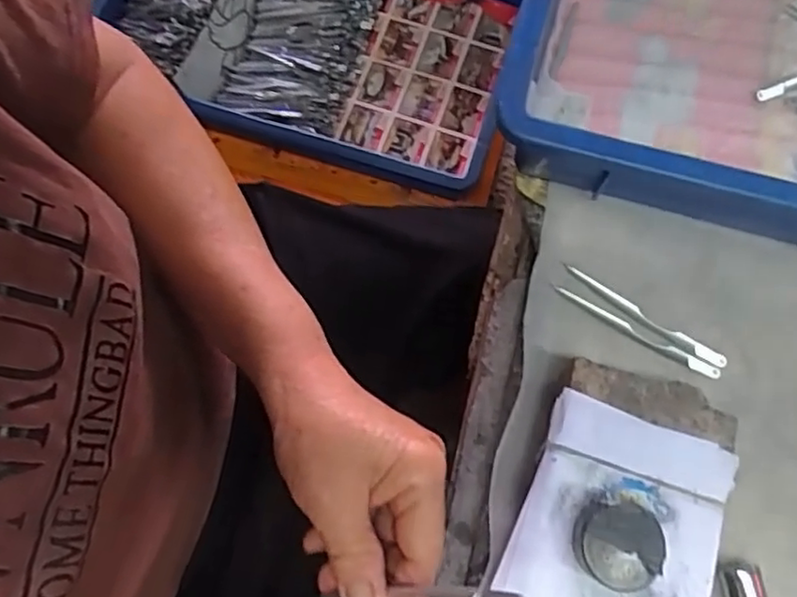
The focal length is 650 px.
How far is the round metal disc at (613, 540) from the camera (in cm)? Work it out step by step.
Edge pixels: (623, 497), (622, 593)
Physical size ≈ 4.4 cm
Size in the image = sqrt((623 - 622)^2 + (593 - 497)^2) = 96 px
Depth = focal length * physical size / size in the image = 650 * 4.4 / 96 = 29.8 cm
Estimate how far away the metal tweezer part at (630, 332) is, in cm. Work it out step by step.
Edge pixels: (556, 287), (720, 378)
Physical size ≈ 10.9 cm
Size in the image = sqrt((720 - 556)^2 + (378 - 287)^2) = 188 px
Depth = focal length * physical size / size in the image = 650 * 10.9 / 188 = 37.7 cm
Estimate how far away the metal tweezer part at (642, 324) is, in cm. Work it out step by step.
Edge pixels: (566, 272), (725, 368)
Physical size ≈ 10.9 cm
Size in the image = sqrt((725 - 566)^2 + (368 - 272)^2) = 186 px
Depth = focal length * physical size / size in the image = 650 * 10.9 / 186 = 38.1 cm
